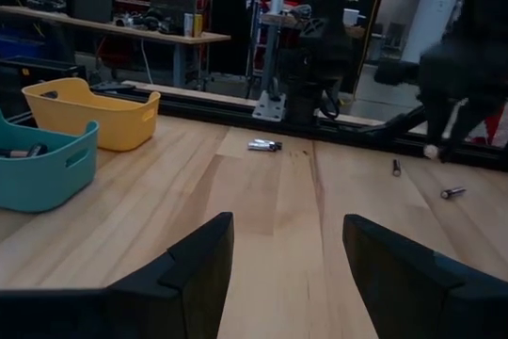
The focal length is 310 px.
Would it be wrong to say the gripper is to the left of the Duracell battery at (449, 193) in the wrist camera image? no
Which gripper side, right or left, should face away from the Duracell battery at (449, 193) for a sideways push, as the camera sees it? left
Compared with the spot now at the image centre, does the yellow bin at (66, 106) slip out of the picture later or earlier when the camera turns left? later
